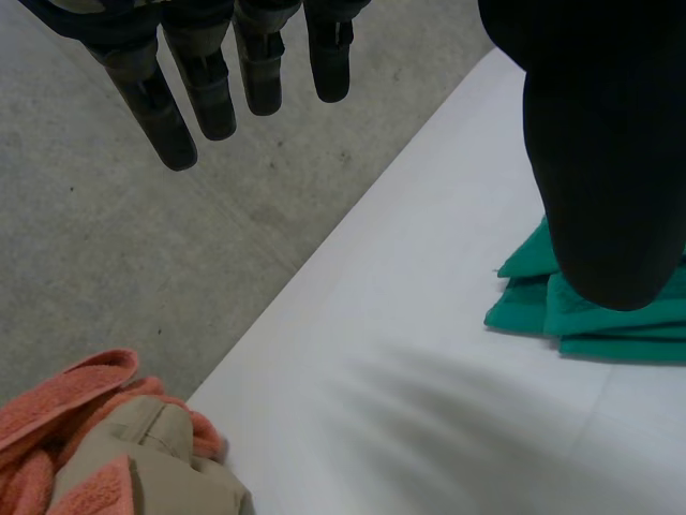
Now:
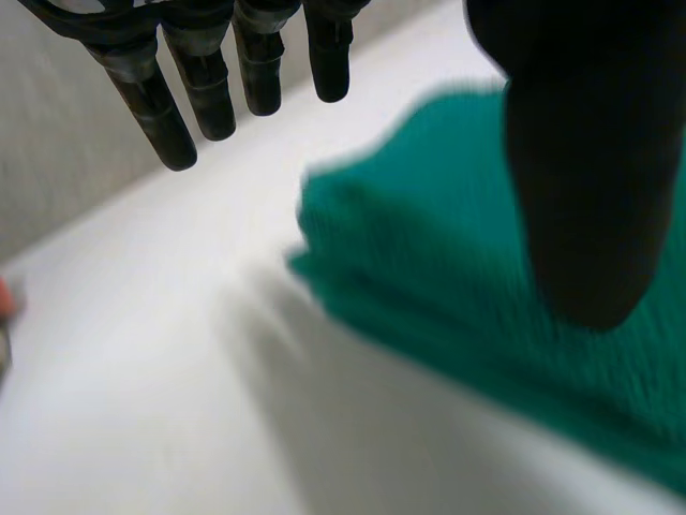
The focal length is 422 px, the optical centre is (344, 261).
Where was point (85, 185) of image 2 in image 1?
[220, 326]
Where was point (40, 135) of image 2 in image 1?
[180, 295]
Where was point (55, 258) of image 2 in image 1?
[221, 396]
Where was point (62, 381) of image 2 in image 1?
[316, 492]
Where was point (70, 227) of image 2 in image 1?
[216, 368]
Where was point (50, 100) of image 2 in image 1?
[183, 263]
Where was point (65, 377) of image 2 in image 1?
[316, 488]
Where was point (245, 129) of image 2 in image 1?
[341, 236]
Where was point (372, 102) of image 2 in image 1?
[459, 175]
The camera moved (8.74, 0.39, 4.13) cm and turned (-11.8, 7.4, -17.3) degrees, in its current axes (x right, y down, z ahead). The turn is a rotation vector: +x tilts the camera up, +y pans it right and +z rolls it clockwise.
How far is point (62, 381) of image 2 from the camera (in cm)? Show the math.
In image 1: (316, 492)
Lens distortion: small
Corrected for the turn = (316, 492) rotated by (11.8, -7.4, 17.3) degrees = (214, 370)
Disparity in x = 214 - 62 = 152 px
Pixels from centre = 214 - 344 = -130 px
Depth = (focal length * move right - pixels from centre * move ahead) / disparity = (422 * 8.74 - (-130) * 4.13) / 152 = (3688.28 - (-536.9)) / 152 = 4225.18 / 152 = 27.8 cm
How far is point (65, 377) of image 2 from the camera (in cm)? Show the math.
In image 1: (316, 488)
Lens distortion: small
Corrected for the turn = (316, 488) rotated by (11.8, -7.4, 17.3) degrees = (215, 366)
Disparity in x = 215 - 65 = 150 px
Pixels from centre = 215 - 344 = -129 px
Depth = (focal length * move right - pixels from centre * move ahead) / disparity = (422 * 8.74 - (-129) * 4.13) / 150 = (3688.28 - (-532.77)) / 150 = 4221.05 / 150 = 28.1 cm
